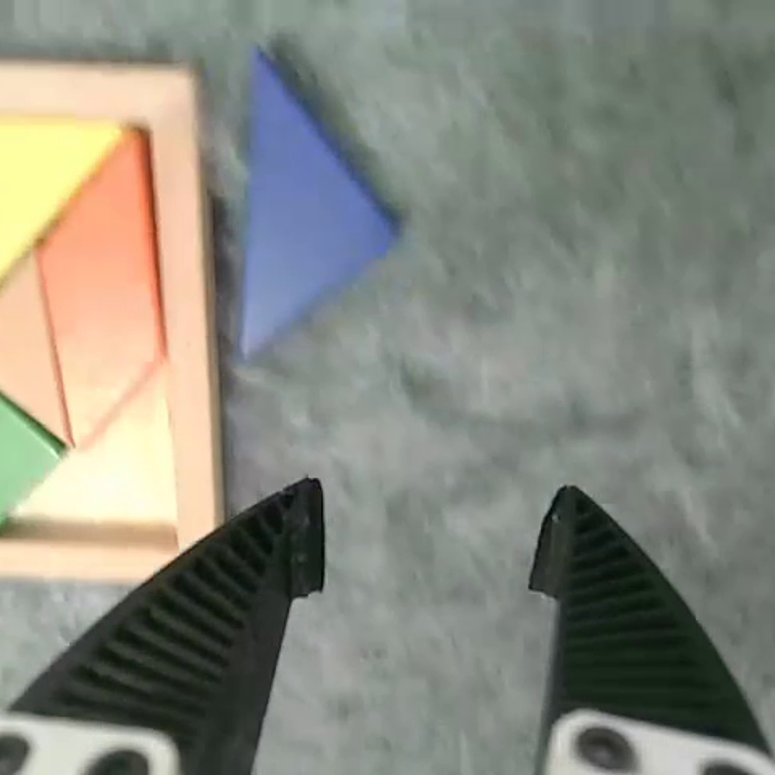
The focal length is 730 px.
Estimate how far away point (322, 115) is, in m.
0.165
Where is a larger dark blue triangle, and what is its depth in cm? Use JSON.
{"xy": [318, 226], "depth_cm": 16.2}
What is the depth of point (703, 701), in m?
0.081
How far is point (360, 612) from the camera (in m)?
0.204
